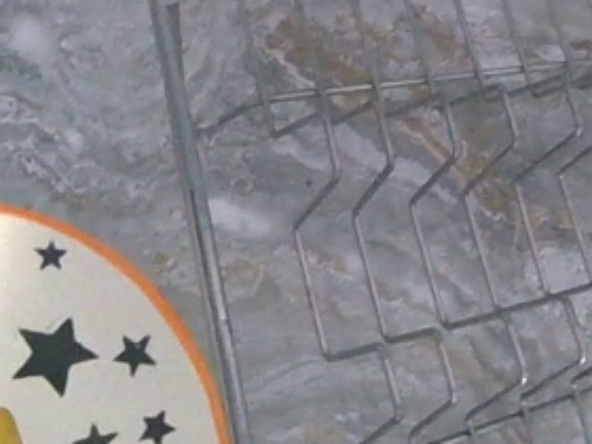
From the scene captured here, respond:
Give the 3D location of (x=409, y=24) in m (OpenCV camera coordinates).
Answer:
(0.055, -0.097, 0.398)

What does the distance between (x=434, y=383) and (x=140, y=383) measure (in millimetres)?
122

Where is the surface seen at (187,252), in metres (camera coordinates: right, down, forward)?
(-0.043, 0.012, 0.349)

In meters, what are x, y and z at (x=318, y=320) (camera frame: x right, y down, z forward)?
(0.010, 0.040, 0.348)

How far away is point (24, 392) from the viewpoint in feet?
1.031

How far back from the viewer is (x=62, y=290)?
31.7 cm

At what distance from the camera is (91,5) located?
1.198 feet

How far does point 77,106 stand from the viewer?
0.353 meters

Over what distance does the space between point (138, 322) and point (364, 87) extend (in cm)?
14.6

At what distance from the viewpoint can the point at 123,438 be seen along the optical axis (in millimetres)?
314

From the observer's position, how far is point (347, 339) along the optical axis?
13.98 inches

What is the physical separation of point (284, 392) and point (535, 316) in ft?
0.395

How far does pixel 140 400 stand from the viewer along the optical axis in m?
0.316

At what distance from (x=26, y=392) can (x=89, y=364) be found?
0.073 feet

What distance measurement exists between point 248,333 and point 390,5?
17.2cm

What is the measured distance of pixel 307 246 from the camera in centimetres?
36.1

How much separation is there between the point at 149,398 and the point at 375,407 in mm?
93

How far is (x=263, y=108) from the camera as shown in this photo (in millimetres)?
371
